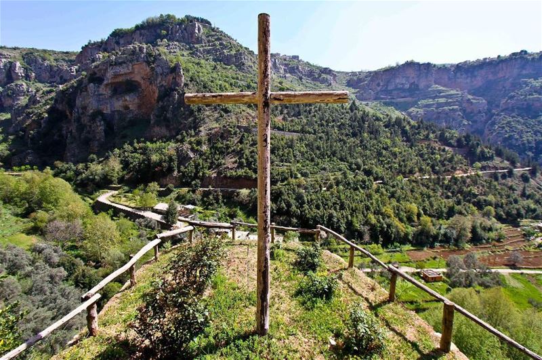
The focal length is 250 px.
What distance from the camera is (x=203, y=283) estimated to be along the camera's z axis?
4941mm

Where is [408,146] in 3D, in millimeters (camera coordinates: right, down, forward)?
(33539, -8076, 60031)

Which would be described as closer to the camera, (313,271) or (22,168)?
(313,271)

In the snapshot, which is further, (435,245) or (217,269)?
(435,245)

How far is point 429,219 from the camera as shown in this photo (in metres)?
42.6

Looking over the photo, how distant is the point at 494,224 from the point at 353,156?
28.8 metres

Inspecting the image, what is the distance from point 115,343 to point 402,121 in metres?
76.8

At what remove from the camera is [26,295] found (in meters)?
15.9

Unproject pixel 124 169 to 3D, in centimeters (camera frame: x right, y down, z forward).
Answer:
(-2881, -200, 4847)

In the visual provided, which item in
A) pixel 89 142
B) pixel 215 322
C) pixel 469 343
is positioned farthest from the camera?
pixel 89 142

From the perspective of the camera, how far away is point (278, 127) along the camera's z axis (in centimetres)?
5338

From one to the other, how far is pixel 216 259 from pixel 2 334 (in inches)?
246

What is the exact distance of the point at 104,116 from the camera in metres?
59.5

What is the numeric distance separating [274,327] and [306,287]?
1470 mm

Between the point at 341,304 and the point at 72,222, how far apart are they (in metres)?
34.2

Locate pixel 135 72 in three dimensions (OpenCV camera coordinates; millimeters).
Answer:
(-32150, -25496, 58406)

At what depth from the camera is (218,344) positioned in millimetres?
4164

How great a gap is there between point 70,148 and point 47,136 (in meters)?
10.3

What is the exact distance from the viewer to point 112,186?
4628cm

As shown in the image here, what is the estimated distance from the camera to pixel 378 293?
6.14m

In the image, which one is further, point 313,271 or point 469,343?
point 469,343

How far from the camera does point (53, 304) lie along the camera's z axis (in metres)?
15.3

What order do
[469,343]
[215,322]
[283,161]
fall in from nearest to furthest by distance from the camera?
[215,322] → [469,343] → [283,161]
